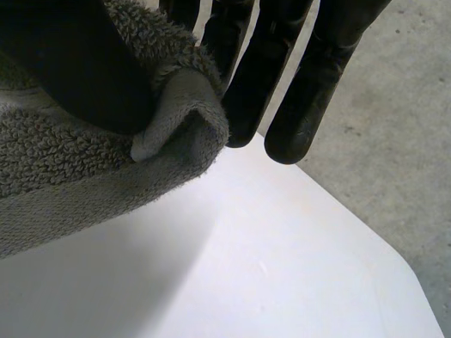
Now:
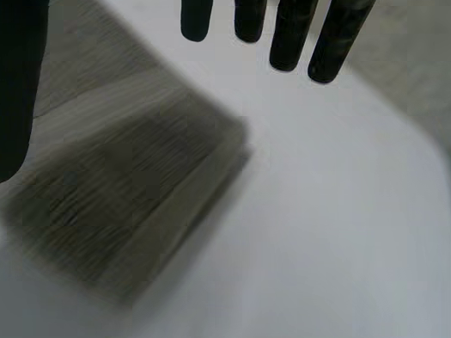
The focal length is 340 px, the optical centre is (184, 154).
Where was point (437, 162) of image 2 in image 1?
[411, 274]
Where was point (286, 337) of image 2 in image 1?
out of view
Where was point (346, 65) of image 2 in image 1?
[314, 175]
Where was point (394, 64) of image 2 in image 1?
[358, 176]
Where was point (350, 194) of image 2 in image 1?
out of view
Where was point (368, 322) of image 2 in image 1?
out of view
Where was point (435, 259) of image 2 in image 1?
out of view
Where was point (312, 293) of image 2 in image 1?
out of view
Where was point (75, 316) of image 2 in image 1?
out of view
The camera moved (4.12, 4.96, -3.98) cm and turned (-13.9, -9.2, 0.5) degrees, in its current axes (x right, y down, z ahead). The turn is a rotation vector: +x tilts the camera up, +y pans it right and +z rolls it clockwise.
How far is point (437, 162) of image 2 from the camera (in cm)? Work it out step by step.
In image 1: (411, 274)
Lens distortion: small
Corrected for the turn = (411, 274) rotated by (13.9, 9.2, -0.5) degrees = (484, 194)
Parallax in x = 484 − 437 = 47 px
Pixels from centre = 484 − 184 = 300 px
Depth = (focal length × move right − pixels from centre × move ahead) ÷ parallax = (340 × 4.12 − 300 × (-3.98)) ÷ 47 = (1400.8 − (-1194)) ÷ 47 = 2594.8 ÷ 47 = 55.2 cm
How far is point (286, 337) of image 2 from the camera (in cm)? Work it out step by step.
In image 1: out of view, so can't triangulate
Depth ≈ 20.0 cm
